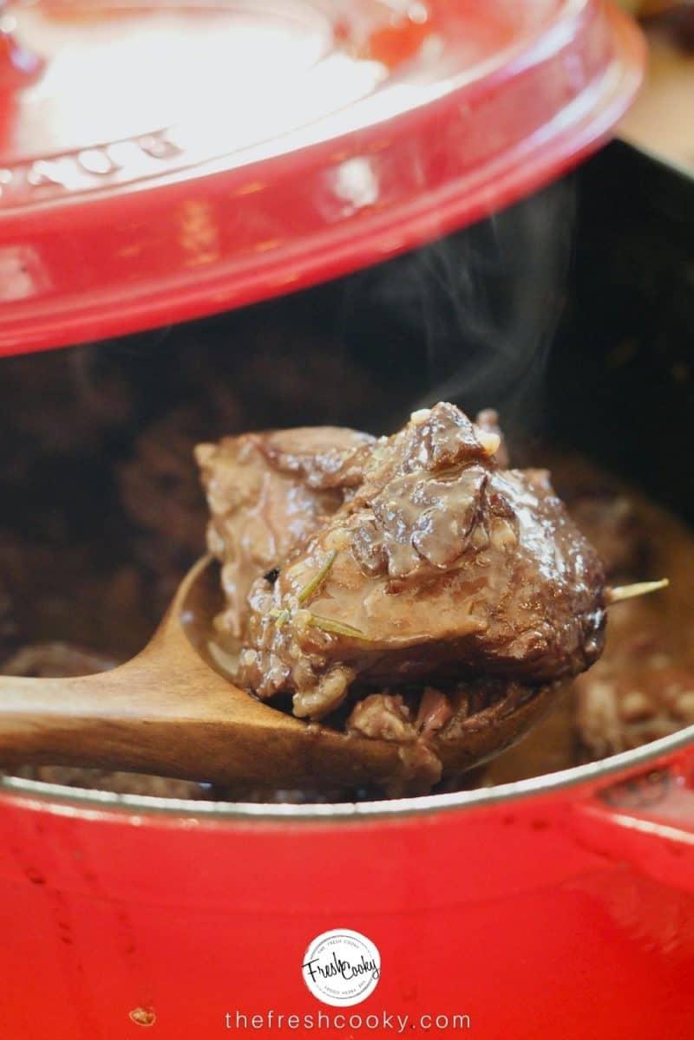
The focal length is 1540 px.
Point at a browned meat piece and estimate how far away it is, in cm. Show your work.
Position in the image: (429, 578)
Edge pixels: (243, 650), (573, 529)
Span in the image = sqrt((573 - 243)**2 + (650 - 529)**2) = 351 px
True span ~ 5.5 cm
Distance from the camera = focal length * true span / span in the image = 1540 * 5.5 / 351 = 24.1 cm
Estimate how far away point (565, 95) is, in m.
0.296
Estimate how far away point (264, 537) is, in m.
0.273
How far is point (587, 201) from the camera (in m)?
0.349
